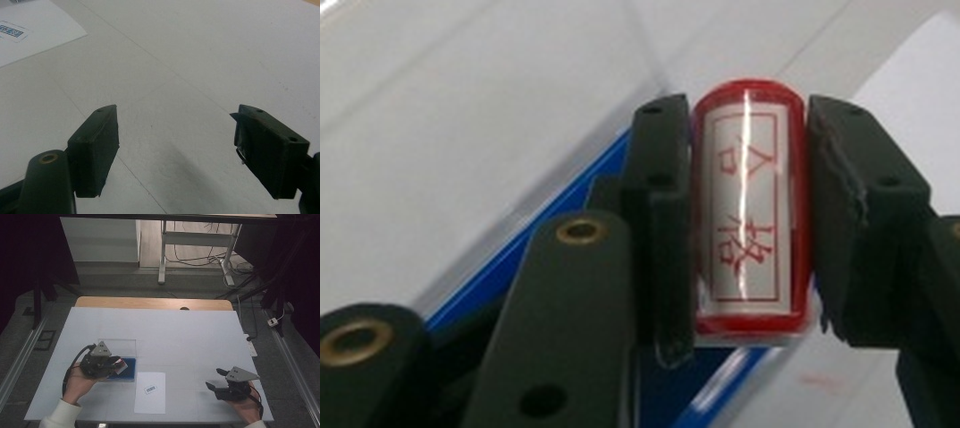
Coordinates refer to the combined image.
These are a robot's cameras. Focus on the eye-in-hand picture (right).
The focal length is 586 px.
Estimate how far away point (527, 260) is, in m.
0.073
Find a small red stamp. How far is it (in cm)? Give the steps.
Location: (752, 207)
Opposite edges: (748, 79), (753, 337)
Size in the image = √((753 − 748)² + (337 − 79)²) = 258 px
True size ≈ 4.7 cm
Distance from the camera = focal length × true size ÷ size in the image = 586 × 4.7 ÷ 258 = 10.7 cm
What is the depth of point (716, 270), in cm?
10.2
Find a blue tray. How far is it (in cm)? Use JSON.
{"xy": [689, 415], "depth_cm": 16.3}
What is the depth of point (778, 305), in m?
0.101
